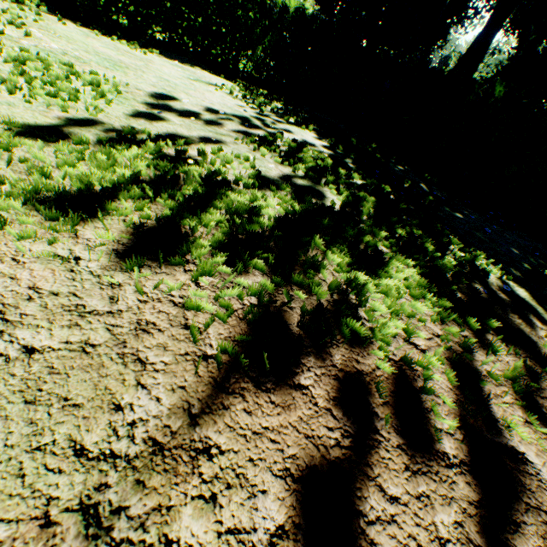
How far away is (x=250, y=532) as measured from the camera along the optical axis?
2.92 feet

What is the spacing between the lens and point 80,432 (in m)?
0.93

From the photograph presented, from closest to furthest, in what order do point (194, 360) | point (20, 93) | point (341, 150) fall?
1. point (194, 360)
2. point (20, 93)
3. point (341, 150)

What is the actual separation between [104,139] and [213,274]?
1897mm

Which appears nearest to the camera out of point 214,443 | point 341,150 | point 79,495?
point 79,495

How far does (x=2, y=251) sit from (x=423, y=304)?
266 centimetres

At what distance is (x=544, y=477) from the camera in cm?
141

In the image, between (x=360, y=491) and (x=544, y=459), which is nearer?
(x=360, y=491)

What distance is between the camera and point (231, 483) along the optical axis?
0.97m

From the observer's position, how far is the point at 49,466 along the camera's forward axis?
84cm

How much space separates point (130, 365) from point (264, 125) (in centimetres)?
478

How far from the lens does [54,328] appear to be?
1.16m

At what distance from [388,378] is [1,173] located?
9.13 feet

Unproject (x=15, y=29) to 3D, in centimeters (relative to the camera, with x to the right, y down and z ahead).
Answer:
(-382, -361, 405)

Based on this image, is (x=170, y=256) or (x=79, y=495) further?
(x=170, y=256)

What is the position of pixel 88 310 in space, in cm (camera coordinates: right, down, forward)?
(-86, 17, 127)

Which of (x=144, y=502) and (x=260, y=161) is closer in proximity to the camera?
(x=144, y=502)

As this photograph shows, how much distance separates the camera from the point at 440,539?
3.48 ft

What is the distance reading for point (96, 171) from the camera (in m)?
2.09

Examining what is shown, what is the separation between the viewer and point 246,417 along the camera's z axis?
3.80 feet

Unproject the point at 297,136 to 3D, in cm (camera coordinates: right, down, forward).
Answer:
(44, -255, 508)

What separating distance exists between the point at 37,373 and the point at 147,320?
438mm

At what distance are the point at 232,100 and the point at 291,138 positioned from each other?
174cm
